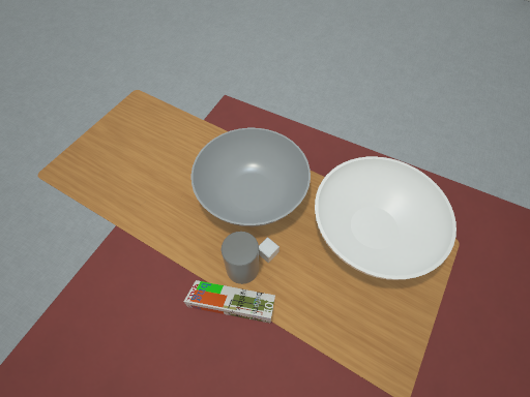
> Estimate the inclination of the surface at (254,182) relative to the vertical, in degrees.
~90°
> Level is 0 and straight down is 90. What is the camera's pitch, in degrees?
~59°
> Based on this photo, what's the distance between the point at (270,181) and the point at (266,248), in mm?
~140 mm
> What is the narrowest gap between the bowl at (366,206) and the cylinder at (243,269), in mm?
~96 mm
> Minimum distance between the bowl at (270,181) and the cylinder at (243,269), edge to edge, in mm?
~18 mm
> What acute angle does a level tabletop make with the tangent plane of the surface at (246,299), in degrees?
~38°
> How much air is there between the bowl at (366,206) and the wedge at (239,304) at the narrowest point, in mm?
~108 mm
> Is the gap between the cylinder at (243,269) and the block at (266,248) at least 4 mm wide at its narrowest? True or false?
True
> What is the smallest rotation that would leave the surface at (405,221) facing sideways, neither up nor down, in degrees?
~64°
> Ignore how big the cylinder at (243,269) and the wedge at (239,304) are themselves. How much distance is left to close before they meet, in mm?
~7 mm
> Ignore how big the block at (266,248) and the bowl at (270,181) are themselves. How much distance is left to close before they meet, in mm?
~20 mm
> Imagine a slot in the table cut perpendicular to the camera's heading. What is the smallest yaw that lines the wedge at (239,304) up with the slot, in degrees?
~11°
